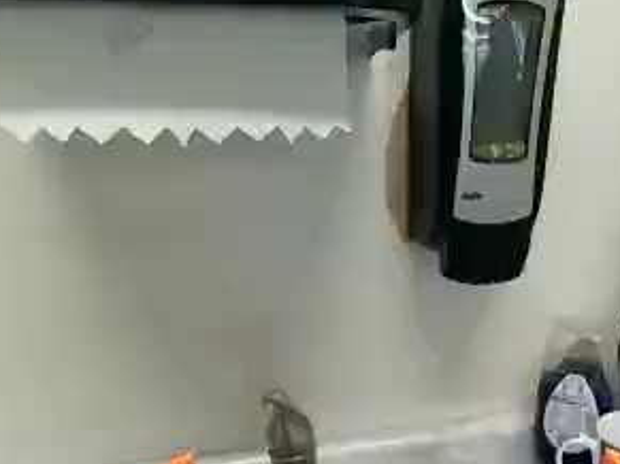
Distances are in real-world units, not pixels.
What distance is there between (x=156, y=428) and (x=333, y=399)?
201 mm

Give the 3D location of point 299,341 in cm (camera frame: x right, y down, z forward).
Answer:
(-1.2, 12.2, 56.6)

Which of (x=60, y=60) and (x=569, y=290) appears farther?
(x=569, y=290)

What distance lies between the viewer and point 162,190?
0.527 m

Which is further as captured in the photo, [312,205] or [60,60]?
[312,205]

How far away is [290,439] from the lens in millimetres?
462

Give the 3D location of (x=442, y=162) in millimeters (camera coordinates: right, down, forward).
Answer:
(117, -60, 460)

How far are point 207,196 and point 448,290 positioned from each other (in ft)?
0.894

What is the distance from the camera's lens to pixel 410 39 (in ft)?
1.669

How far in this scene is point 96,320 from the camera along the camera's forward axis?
0.546 meters

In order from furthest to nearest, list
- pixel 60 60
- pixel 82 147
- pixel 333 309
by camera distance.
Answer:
pixel 333 309 → pixel 82 147 → pixel 60 60

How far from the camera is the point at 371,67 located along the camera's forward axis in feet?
1.703

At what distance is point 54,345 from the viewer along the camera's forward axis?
0.547 metres

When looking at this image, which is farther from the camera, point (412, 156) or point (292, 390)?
point (292, 390)

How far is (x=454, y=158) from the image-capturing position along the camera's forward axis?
45.0 centimetres

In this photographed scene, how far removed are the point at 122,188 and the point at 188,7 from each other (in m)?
0.238

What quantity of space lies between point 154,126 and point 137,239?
219 millimetres

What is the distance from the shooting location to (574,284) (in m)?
0.575

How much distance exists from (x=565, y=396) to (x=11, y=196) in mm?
592

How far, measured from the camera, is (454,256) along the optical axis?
1.533 ft

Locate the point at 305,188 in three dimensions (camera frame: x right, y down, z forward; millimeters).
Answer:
(-2, -41, 535)

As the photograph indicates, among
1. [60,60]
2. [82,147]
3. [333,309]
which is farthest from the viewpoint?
[333,309]

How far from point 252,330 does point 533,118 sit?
0.348 m
